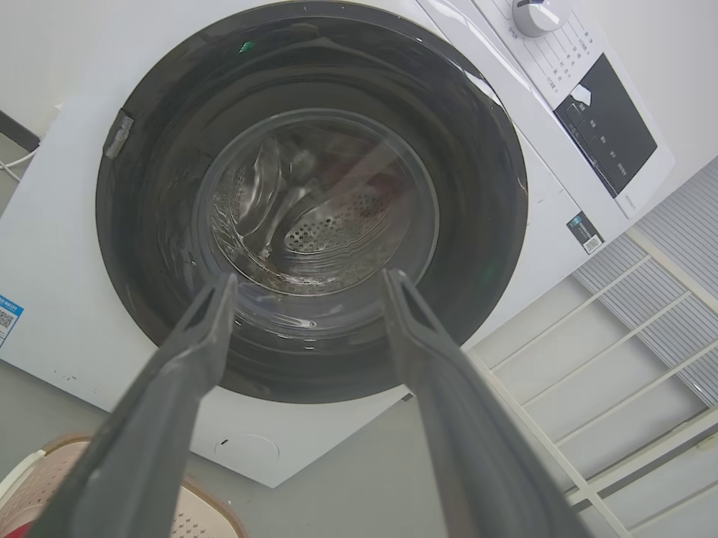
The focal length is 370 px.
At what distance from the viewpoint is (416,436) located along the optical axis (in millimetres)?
1332

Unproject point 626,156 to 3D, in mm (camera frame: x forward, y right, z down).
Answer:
(478, 327, -139)

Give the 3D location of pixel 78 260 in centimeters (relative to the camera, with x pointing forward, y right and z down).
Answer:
(42.6, -35.5, -1.0)

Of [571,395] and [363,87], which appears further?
[571,395]

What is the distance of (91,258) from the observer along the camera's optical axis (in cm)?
42.7

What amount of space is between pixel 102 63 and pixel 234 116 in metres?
0.137

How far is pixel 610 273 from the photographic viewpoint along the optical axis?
1639mm

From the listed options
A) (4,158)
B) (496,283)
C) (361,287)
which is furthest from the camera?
(4,158)

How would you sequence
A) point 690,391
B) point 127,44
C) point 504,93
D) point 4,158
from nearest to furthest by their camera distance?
1. point 127,44
2. point 504,93
3. point 4,158
4. point 690,391

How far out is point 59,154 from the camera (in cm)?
36.2

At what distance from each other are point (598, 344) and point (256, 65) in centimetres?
179.8

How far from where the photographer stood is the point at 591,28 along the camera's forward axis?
405mm

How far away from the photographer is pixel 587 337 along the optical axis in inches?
66.36

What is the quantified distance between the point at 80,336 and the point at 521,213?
0.602 m

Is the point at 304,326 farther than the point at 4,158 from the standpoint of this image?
No

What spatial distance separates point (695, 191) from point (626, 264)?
14.62 inches

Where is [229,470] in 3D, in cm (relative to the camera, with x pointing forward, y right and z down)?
(70.2, -25.3, 39.5)

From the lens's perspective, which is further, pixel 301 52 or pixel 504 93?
pixel 504 93

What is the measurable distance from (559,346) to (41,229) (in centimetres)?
188.2

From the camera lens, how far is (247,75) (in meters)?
0.338

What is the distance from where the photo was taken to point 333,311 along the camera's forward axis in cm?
56.2

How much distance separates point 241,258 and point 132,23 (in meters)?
0.309

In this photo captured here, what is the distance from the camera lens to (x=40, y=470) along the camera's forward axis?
36.6cm
